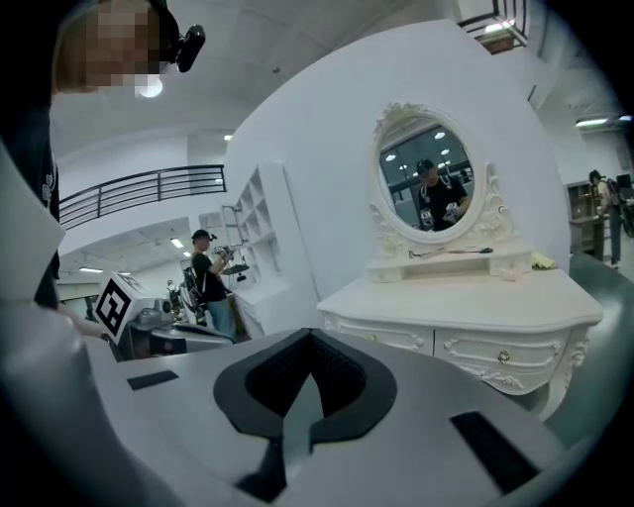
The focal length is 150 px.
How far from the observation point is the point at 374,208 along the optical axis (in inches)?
30.36

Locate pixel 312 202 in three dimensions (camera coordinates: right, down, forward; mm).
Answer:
(-26, -431, 1159)

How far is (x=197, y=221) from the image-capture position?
8.630ft

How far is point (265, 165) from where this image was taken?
1218 mm

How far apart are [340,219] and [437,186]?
0.61 m

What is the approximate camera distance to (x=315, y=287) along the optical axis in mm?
1390

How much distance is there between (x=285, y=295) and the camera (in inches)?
47.37

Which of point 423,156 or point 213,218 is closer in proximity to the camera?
point 423,156

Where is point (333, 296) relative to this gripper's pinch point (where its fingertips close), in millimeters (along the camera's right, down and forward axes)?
(99, 160, 658)

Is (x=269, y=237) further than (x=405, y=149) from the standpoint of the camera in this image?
Yes

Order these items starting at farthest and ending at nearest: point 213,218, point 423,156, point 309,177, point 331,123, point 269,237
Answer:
1. point 213,218
2. point 269,237
3. point 309,177
4. point 331,123
5. point 423,156

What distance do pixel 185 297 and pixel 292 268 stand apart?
6.259 ft

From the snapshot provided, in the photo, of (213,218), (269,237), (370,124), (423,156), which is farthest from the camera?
(213,218)

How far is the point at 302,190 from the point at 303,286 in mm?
841

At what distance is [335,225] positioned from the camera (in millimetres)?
1044

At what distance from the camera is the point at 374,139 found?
2.088 feet

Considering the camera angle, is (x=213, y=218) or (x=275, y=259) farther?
(x=213, y=218)

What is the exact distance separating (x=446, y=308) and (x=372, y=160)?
0.76m

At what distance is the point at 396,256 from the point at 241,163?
2.61 metres

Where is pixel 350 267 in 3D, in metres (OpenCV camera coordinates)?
(0.243, 0.084, 1.037)

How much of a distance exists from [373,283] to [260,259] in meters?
1.44

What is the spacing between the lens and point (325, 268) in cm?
123.2

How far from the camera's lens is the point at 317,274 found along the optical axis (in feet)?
4.36

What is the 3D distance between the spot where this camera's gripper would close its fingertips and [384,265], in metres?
0.70

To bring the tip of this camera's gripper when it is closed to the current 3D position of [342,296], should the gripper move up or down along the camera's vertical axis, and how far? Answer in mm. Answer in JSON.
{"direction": "down", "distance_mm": 152}

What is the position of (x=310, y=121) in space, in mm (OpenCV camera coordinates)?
(-40, -1050, 930)

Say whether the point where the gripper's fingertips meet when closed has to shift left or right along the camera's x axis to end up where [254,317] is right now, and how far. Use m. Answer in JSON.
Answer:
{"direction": "left", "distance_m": 0.496}
